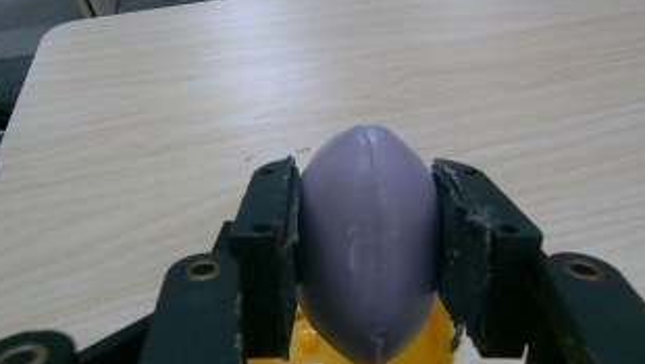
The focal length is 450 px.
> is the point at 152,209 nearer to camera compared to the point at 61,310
no
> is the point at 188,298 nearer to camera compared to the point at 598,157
yes
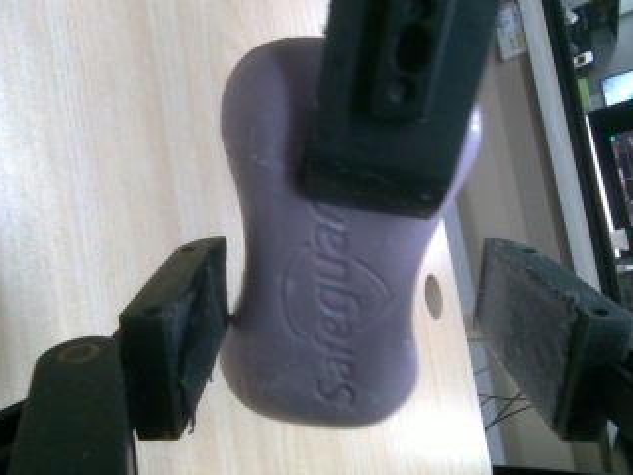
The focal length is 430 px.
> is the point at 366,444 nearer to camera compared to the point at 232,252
no
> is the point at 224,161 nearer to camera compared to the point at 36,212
no
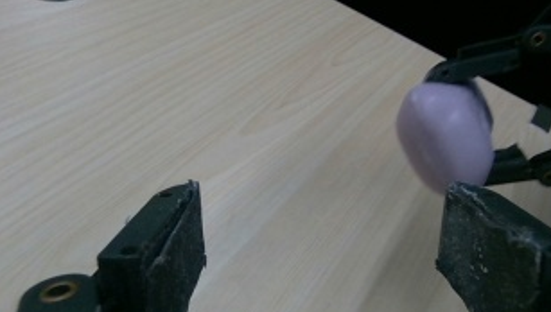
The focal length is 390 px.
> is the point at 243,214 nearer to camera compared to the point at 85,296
no
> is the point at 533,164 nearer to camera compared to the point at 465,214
no
